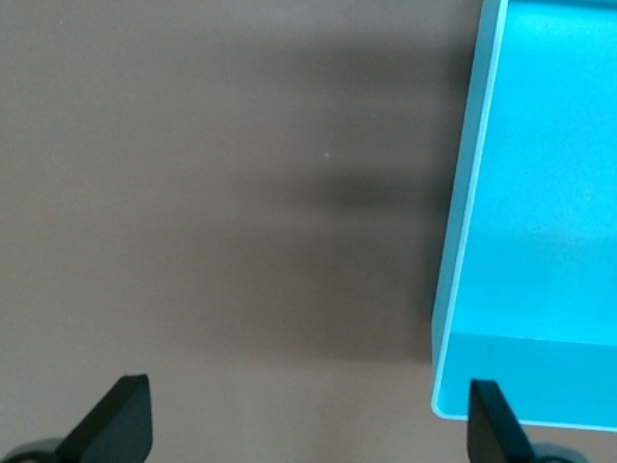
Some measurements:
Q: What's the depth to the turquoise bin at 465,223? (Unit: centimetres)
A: Estimated at 35.3 cm.
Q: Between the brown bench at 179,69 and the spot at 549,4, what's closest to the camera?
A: It's the spot at 549,4.
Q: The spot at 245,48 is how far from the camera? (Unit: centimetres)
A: 41.2 cm.
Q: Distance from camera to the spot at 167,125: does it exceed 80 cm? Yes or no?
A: no
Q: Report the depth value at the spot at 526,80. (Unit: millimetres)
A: 396 mm, roughly.
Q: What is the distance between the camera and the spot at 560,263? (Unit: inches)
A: 18.1 in or so.
